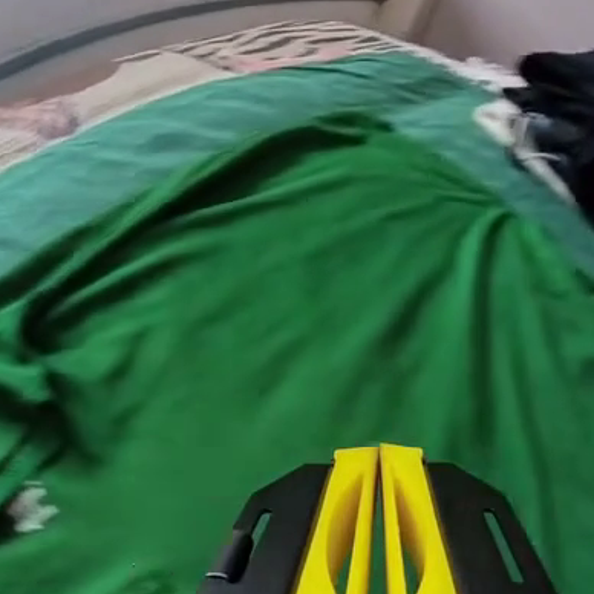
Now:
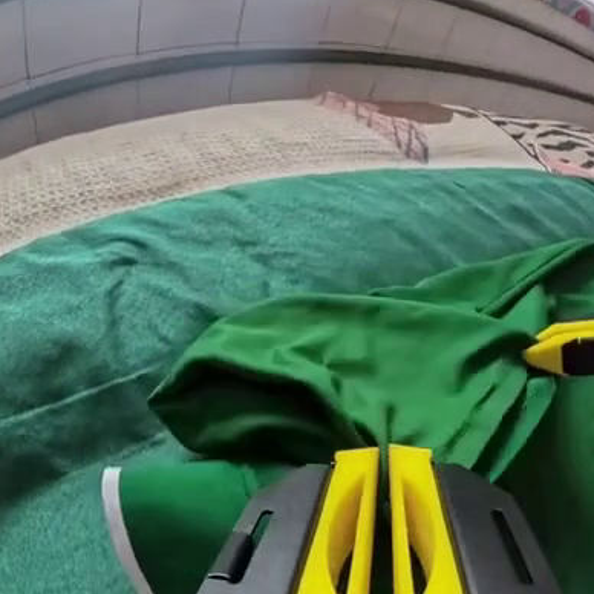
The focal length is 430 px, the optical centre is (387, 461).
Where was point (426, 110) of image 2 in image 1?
[91, 75]
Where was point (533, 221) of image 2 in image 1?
[188, 139]
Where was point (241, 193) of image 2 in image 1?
out of view
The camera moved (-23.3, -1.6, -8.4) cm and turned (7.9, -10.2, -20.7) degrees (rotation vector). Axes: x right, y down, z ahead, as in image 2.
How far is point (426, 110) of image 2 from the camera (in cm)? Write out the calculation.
Match in image 1: (91, 75)
Lens distortion: too large to triangulate
Depth by eye ≈ 65.9 cm
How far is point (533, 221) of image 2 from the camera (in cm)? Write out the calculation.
Match in image 1: (188, 139)
Lens distortion: too large to triangulate
Depth by eye ≈ 54.6 cm
